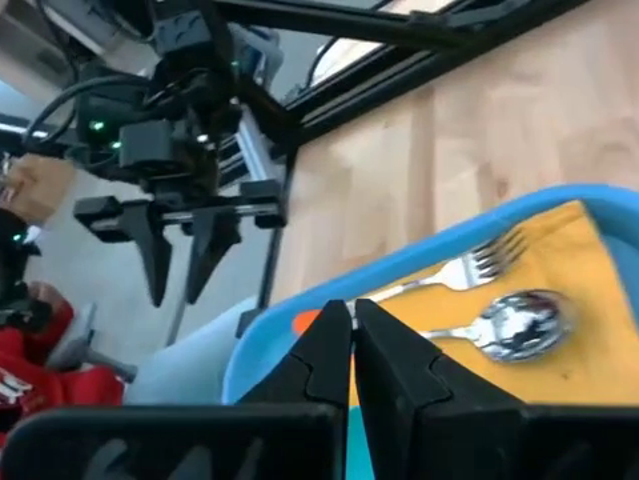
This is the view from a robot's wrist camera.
For this image, determine the depth of the spot at [151, 128]. Roughly is fine. Spell it out.

Three hundred seventeen millimetres.

For this image, determine the depth of the spot at [424, 258]. Roughly is fine. Spell it out.

Three hundred fifteen millimetres.

For this image, determine the depth of the spot at [173, 163]. Roughly is fine. Spell it out.

Three hundred twenty-three millimetres.

For this image, determine the depth of the spot at [128, 288]. Roughly is fine. Spell it out.

Two thousand seven hundred eighty-three millimetres.

For this image, determine the depth of the spot at [454, 71]. Roughly is fine. Spell it out.

Four hundred nine millimetres.

For this image, determine the depth of the spot at [578, 98]. Roughly is fine. Spell it out.

Three hundred ten millimetres.

What distance separates the spot at [404, 138] from the camera? Roughly is fine. Spell it out.

Four hundred seventeen millimetres.

Using depth, how far is the spot at [454, 71] from the spot at [404, 138]? Roughly is fine. Spell it out.

Seventy-seven millimetres.

